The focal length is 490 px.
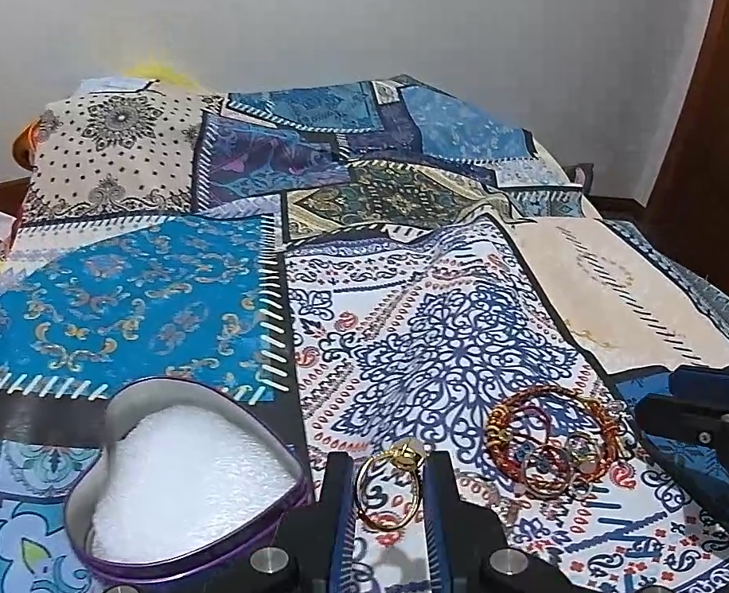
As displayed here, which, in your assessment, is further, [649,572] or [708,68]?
[708,68]

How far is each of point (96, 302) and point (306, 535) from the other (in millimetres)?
265

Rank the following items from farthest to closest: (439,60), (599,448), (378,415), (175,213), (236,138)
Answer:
(439,60) > (236,138) > (175,213) > (378,415) > (599,448)

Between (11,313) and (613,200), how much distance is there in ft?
7.82

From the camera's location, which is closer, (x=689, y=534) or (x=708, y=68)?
(x=689, y=534)

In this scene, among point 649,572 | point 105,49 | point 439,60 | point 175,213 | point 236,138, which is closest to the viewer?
point 649,572

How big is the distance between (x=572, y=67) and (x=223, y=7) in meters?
1.26

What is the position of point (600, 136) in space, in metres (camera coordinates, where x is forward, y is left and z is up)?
(1.858, -0.997, 0.712)

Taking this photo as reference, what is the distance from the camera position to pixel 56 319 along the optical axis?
258mm

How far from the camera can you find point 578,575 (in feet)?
0.45

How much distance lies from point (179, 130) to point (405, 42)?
3.582 feet

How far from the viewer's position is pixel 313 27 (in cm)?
130.8

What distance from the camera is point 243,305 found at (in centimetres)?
29.8

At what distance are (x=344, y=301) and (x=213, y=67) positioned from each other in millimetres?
1266

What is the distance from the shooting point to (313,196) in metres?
0.49

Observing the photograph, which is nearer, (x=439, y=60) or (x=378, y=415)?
(x=378, y=415)

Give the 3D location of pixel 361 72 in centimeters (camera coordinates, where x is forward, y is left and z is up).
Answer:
(144.4, 1.6, 71.5)

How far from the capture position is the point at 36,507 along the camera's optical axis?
7.06 inches

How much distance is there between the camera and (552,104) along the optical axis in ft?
5.58

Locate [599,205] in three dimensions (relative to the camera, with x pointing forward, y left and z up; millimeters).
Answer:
(2102, -1099, 451)

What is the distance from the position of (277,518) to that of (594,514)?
0.12 meters

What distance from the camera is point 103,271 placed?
314 mm

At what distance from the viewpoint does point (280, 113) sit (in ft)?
2.38
